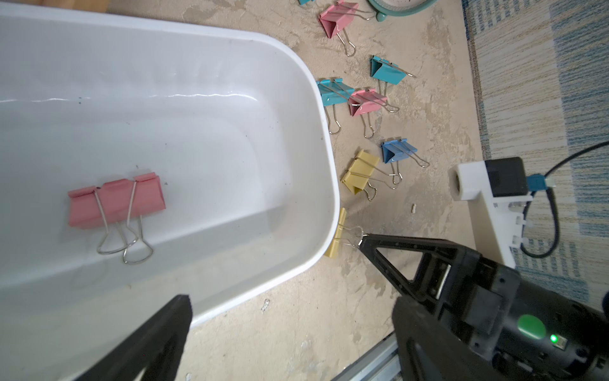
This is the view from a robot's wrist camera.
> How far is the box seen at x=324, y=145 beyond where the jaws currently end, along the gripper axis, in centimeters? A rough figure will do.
The approach-axis offset between the TCP and the box seen at x=324, y=145 is 11 cm.
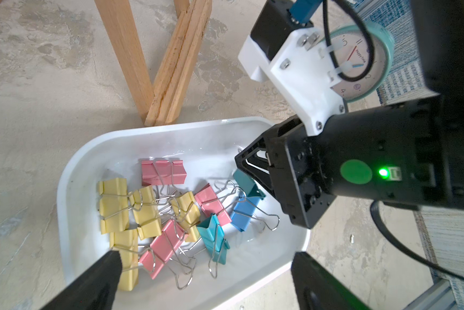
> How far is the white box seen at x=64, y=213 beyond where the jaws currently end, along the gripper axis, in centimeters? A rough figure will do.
The approach-axis offset between the TCP and the white box seen at x=64, y=213 is 4 cm.
